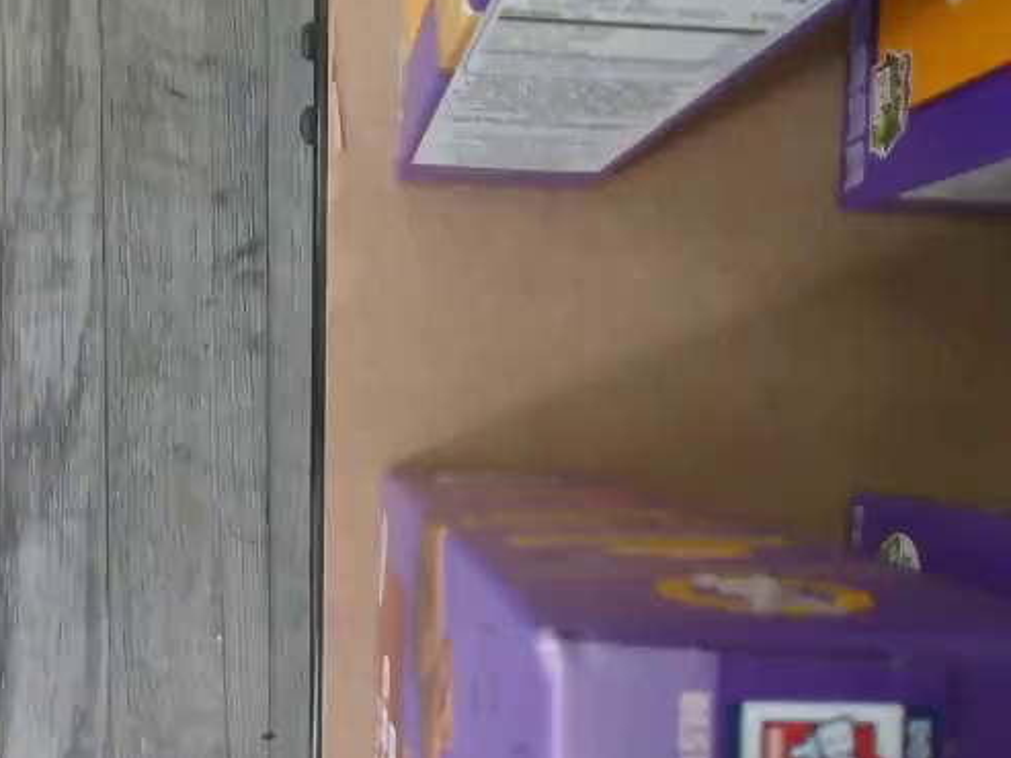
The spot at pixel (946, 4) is five centimetres above the work surface.
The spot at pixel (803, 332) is zero centimetres above the work surface.
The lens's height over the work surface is thirty centimetres.
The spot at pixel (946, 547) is five centimetres above the work surface.
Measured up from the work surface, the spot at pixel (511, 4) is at thirteen centimetres.
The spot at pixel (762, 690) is twenty centimetres above the work surface.
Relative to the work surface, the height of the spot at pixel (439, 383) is zero centimetres.
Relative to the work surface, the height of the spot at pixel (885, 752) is twenty centimetres.
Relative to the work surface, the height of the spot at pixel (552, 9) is thirteen centimetres.
